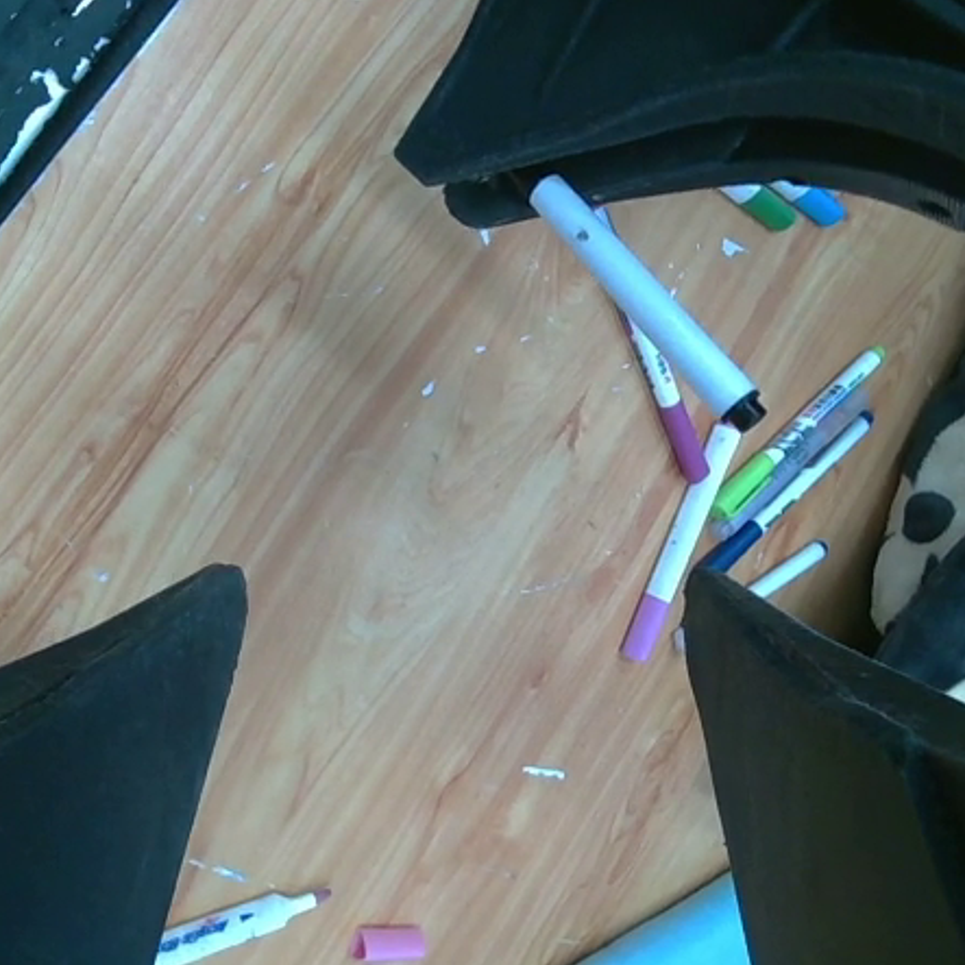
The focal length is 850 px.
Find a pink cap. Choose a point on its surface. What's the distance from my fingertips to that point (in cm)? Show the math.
Where the fingertips would meet: at (459, 592), depth ≈ 14.9 cm
Pink cap: at (375, 942), depth ≈ 34.2 cm
Forward = object depth - fingertip depth = 34.2 - 14.9 = 19.3 cm
Right of the fingertips ≈ -4.3 cm
Down from the fingertips ≈ 16.8 cm
Total distance = √(forward² + right² + down²) = √(19.3² + (-4.3)² + 16.8²) = 25.9 cm
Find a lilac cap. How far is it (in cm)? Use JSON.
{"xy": [674, 419], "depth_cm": 37.5}
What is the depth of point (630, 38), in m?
0.166
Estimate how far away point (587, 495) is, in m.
0.367
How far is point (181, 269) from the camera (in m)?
0.258
